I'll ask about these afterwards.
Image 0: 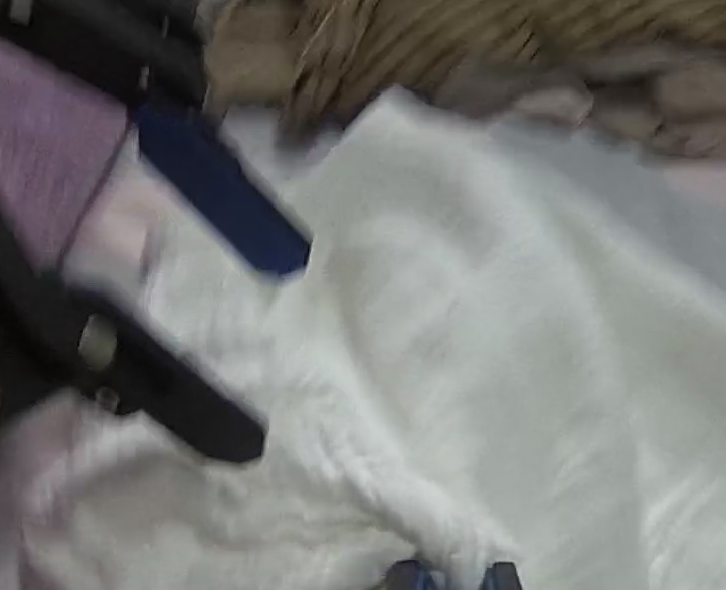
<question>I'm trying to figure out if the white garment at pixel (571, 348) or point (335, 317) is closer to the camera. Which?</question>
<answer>the white garment at pixel (571, 348)</answer>
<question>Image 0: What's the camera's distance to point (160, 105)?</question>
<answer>about 167 millimeters</answer>
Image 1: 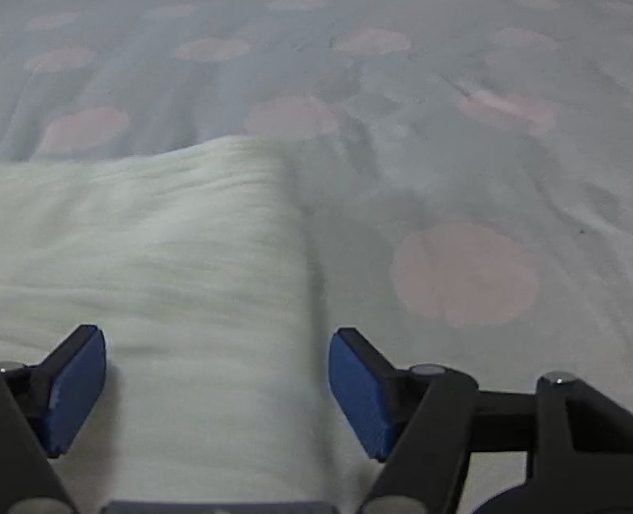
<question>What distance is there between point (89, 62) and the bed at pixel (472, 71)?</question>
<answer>about 329 millimeters</answer>
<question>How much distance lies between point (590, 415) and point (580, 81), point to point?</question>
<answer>about 428 millimeters</answer>
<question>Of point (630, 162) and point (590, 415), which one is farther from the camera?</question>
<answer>point (630, 162)</answer>
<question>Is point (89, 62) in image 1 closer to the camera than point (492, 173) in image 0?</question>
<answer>no</answer>
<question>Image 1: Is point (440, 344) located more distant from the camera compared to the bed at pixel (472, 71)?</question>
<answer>no</answer>
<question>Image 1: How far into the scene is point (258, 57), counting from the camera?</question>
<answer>about 481 millimeters</answer>
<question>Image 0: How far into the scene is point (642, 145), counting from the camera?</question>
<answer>about 426 millimeters</answer>
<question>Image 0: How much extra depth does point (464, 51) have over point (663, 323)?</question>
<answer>about 143 millimeters</answer>
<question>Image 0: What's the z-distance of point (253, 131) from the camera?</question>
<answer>about 436 millimeters</answer>
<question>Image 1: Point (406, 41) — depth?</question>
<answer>about 515 millimeters</answer>
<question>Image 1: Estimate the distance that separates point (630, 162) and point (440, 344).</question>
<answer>about 204 millimeters</answer>
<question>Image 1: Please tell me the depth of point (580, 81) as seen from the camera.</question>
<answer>about 440 millimeters</answer>
